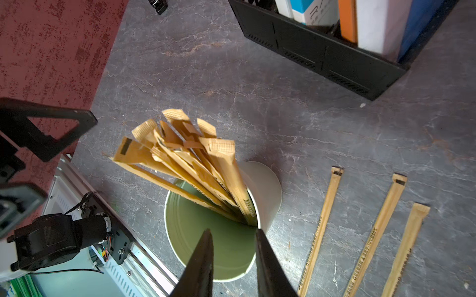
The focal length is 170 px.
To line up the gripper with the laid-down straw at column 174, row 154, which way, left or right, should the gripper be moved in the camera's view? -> Left
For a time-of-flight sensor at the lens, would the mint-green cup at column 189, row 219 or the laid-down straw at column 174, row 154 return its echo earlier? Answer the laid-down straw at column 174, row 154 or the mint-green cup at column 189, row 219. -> The laid-down straw
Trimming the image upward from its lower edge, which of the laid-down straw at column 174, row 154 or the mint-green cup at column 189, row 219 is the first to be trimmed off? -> The mint-green cup
